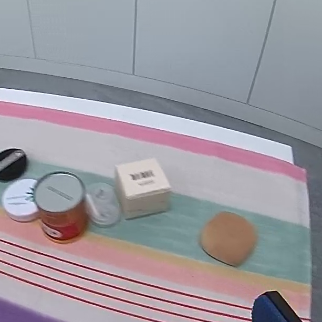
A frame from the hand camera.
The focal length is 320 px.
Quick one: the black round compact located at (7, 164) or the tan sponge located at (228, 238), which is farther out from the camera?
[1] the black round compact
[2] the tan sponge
1
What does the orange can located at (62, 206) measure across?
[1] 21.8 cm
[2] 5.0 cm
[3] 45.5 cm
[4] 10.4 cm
2
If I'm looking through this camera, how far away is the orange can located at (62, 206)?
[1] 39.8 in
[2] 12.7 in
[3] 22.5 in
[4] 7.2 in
2
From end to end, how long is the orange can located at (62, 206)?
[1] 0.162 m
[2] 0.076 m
2
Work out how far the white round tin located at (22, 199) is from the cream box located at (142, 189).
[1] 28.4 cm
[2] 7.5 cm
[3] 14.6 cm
3
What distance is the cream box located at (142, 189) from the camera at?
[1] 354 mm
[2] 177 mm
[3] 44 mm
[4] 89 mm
1
